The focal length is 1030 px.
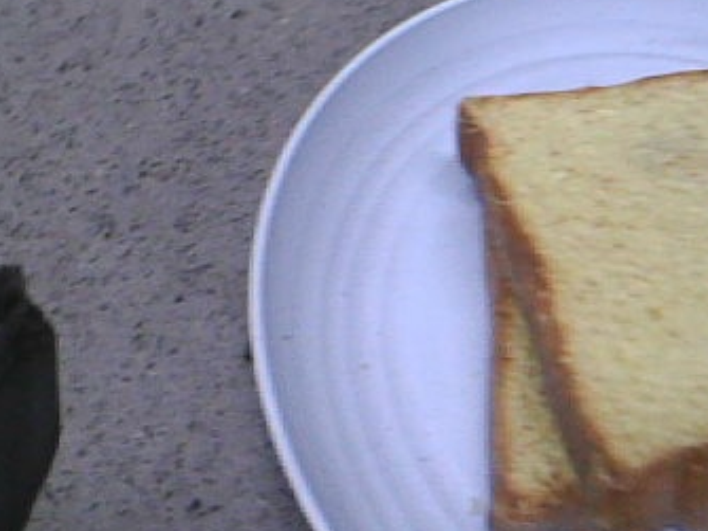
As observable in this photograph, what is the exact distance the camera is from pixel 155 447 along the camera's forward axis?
0.254 m

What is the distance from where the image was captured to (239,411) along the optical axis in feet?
0.852

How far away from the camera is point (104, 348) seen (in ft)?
0.879

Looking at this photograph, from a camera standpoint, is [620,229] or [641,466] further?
[620,229]

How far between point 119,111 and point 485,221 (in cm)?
11.8

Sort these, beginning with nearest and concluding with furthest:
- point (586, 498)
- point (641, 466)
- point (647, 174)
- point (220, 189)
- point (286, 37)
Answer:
point (641, 466) → point (586, 498) → point (647, 174) → point (220, 189) → point (286, 37)

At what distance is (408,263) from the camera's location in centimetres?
27.9

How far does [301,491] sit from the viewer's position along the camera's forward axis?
0.706 feet

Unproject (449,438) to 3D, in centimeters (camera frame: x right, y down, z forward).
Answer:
(2.3, 4.0, 25.2)

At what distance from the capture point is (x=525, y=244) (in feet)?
0.748

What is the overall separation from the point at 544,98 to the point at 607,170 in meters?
0.031

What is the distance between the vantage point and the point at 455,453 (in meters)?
0.250

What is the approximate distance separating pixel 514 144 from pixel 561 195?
21 mm

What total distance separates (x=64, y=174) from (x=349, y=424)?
0.113m

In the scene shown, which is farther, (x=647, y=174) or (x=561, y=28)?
(x=561, y=28)

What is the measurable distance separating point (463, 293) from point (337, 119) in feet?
0.187

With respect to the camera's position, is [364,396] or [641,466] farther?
[364,396]

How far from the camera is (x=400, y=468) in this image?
0.803ft

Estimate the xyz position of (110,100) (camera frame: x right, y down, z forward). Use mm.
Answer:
(-73, -49, 313)

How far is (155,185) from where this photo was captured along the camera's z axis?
0.969ft

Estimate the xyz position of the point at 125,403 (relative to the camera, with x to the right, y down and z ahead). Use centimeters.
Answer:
(-5.4, 3.2, 26.0)

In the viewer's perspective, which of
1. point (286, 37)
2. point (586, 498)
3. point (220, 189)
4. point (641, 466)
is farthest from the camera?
point (286, 37)
